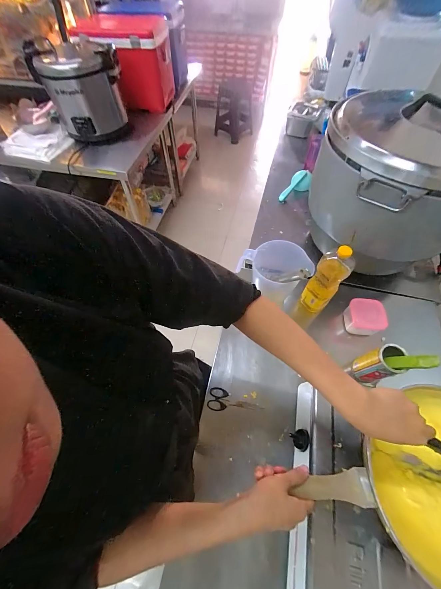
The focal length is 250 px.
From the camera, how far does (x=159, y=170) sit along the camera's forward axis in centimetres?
221.3

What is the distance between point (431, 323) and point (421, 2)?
1.527 metres

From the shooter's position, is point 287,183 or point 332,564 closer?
point 332,564

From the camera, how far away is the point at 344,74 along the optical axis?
4.947 feet

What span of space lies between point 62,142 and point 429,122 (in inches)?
66.39

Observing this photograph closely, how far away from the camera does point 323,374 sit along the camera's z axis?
355mm

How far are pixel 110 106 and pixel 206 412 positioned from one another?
1.610 m

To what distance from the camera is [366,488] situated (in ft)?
1.322

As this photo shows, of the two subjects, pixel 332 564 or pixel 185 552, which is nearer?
pixel 185 552

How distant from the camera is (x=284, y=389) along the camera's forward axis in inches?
27.19

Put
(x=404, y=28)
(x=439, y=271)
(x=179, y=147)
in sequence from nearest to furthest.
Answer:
(x=439, y=271), (x=404, y=28), (x=179, y=147)

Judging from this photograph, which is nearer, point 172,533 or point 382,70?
point 172,533

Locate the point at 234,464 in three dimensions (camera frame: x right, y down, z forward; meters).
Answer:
(0.034, 0.402, 0.590)

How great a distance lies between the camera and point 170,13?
58.09 inches

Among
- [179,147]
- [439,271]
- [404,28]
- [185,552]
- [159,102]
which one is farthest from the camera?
[179,147]

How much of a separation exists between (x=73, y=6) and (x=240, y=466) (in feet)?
7.441

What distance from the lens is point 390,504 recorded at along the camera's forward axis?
0.432 meters

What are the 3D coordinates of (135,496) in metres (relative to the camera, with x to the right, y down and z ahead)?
(-0.118, 0.279, 0.344)

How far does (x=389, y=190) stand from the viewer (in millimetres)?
556

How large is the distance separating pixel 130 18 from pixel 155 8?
251mm

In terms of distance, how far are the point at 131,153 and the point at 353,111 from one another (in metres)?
1.195

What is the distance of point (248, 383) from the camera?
2.299ft

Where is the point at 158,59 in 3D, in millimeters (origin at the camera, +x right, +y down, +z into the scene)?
(-346, -1316, 1392)
